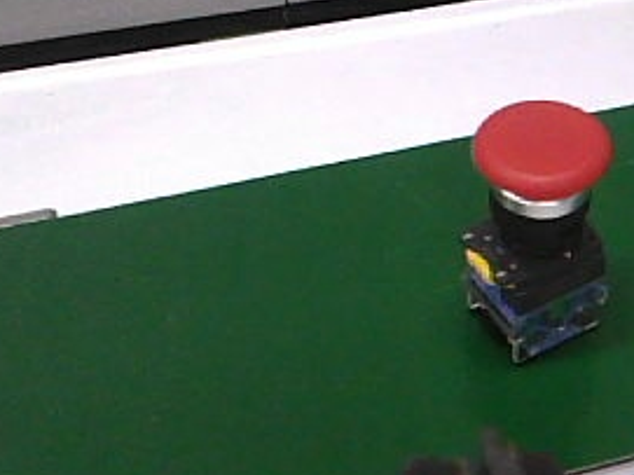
How broad is the red button at <546, 150>?
A) 63 mm
B) 21 mm
C) 37 mm
=> C
